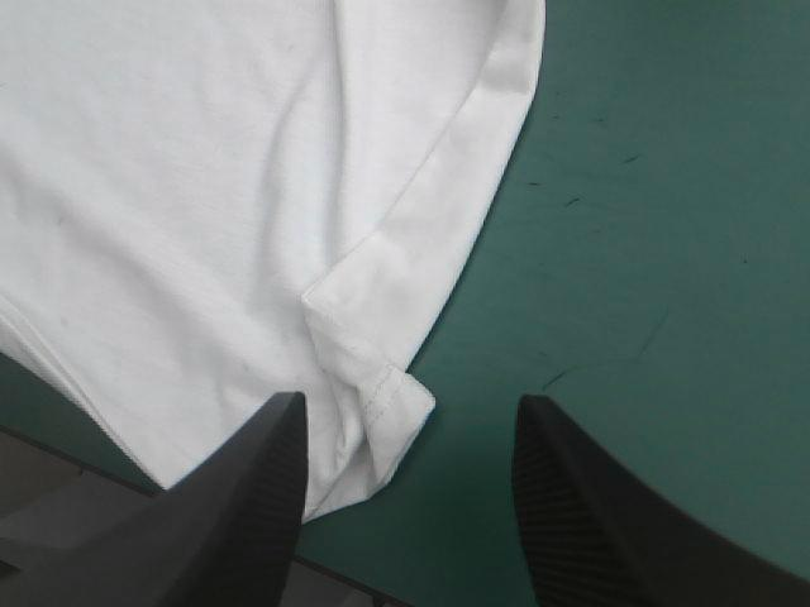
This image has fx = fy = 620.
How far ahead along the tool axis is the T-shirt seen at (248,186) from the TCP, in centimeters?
About 18.2 cm.

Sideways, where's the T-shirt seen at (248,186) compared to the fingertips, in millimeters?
74 mm left, more or less.

